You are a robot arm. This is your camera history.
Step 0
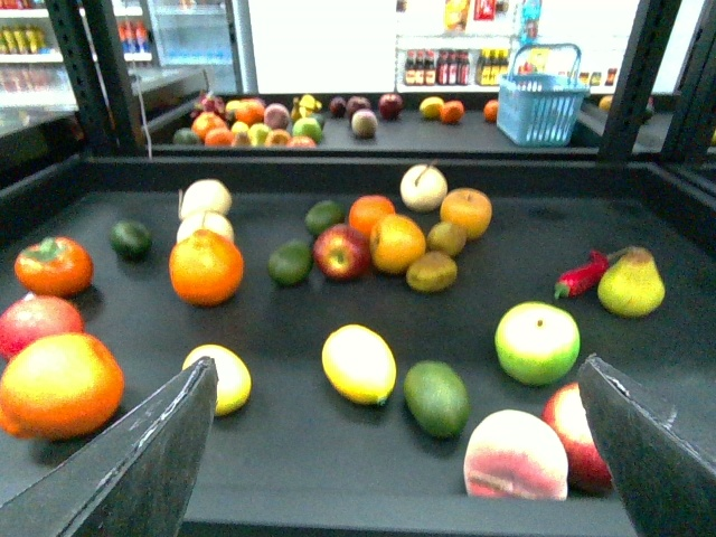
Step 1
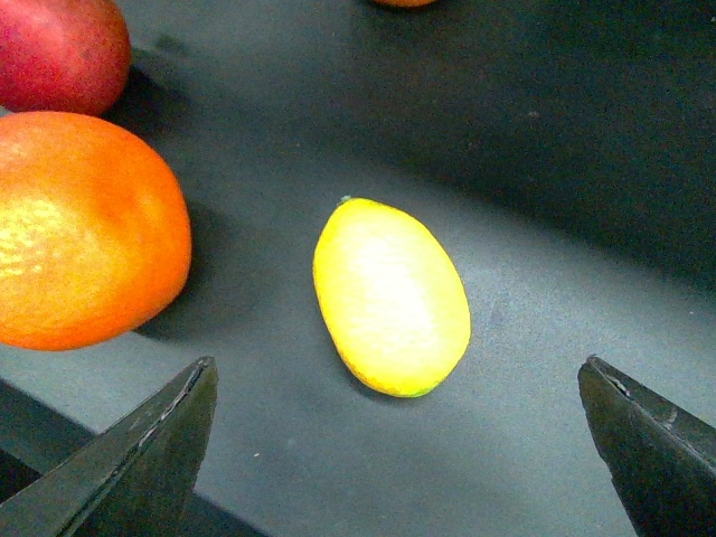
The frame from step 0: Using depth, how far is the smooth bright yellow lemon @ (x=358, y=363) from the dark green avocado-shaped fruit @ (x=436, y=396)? The segment joining the smooth bright yellow lemon @ (x=358, y=363) and the dark green avocado-shaped fruit @ (x=436, y=396) has a length of 0.083 m.
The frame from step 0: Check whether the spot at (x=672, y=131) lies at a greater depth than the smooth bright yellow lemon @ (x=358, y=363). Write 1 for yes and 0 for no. 1
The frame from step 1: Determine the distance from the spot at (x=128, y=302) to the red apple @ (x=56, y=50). The 3D distance between the spot at (x=128, y=302) and the red apple @ (x=56, y=50) comes to 0.130 m.
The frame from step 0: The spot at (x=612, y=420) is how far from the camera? Seen from the camera, the spot at (x=612, y=420) lies at a depth of 0.087 m.
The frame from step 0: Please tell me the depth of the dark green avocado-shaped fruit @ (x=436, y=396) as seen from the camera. The dark green avocado-shaped fruit @ (x=436, y=396) appears at a camera distance of 0.416 m.
